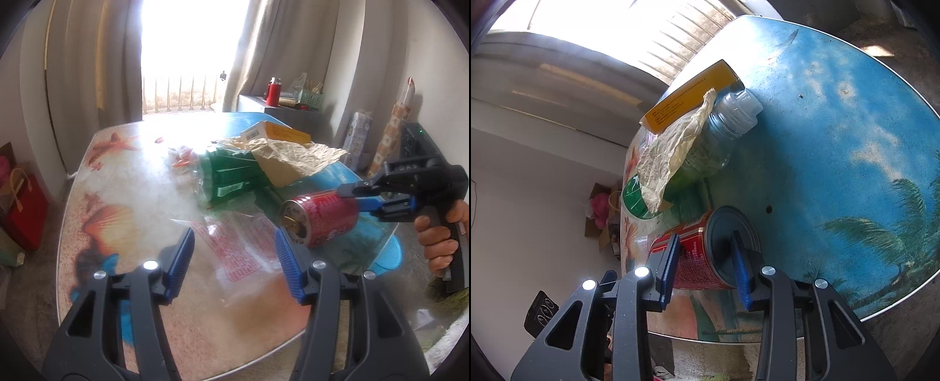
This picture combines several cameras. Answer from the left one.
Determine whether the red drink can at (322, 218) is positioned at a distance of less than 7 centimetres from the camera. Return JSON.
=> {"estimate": false}
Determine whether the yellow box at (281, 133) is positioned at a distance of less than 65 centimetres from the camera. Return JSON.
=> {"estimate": true}
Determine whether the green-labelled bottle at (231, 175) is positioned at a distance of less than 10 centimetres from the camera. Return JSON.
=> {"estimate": false}
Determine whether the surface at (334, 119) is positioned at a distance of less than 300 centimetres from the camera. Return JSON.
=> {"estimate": true}
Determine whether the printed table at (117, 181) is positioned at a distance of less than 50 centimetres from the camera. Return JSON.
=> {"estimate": true}
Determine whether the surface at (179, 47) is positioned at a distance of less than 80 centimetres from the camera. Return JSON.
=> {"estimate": false}
